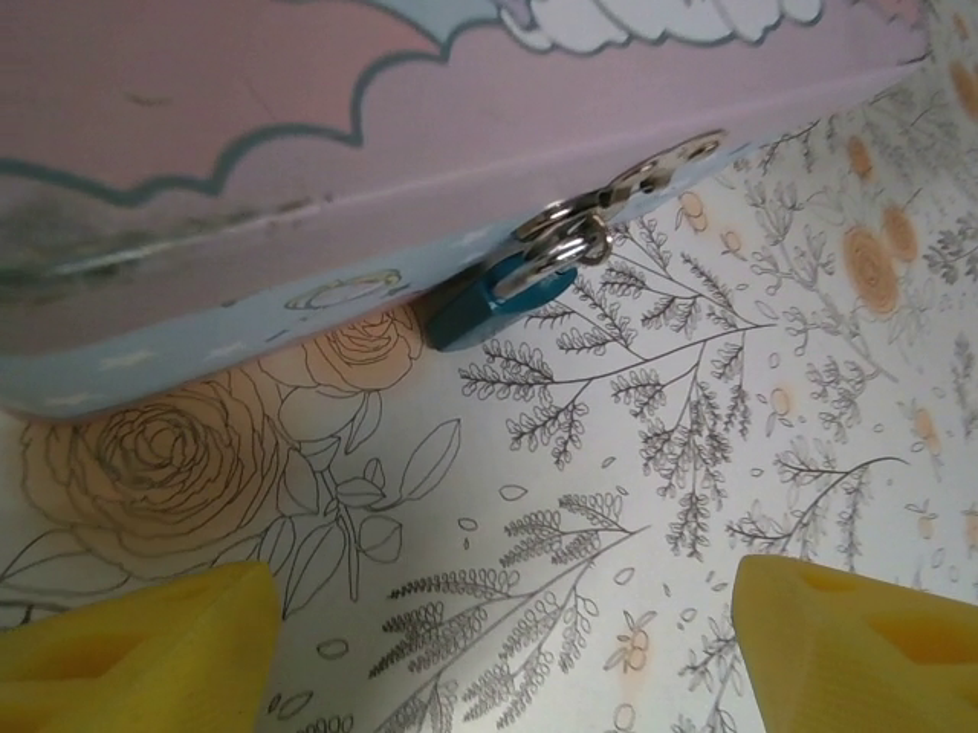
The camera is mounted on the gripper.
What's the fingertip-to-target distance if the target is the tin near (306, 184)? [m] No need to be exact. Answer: 0.07
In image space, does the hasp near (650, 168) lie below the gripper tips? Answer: no
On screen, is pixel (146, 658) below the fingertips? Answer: yes
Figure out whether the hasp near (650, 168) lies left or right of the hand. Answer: right
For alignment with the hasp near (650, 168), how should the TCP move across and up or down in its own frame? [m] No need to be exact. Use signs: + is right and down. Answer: (0.02, -0.06)
